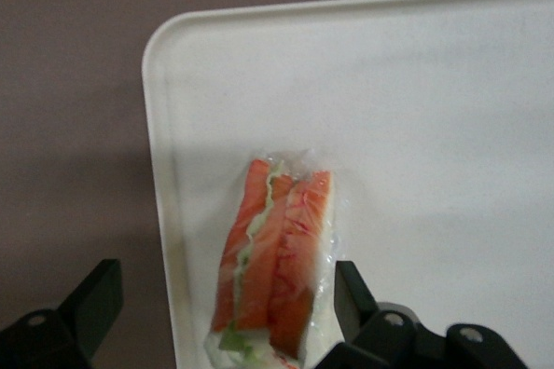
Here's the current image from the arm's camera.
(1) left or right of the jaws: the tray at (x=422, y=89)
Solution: Right
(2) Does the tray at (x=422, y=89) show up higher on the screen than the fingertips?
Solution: Yes
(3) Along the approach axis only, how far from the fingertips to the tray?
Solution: About 7.4 cm
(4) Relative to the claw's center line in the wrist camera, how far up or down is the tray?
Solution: 7.9 cm up
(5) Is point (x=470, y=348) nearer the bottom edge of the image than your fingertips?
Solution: Yes
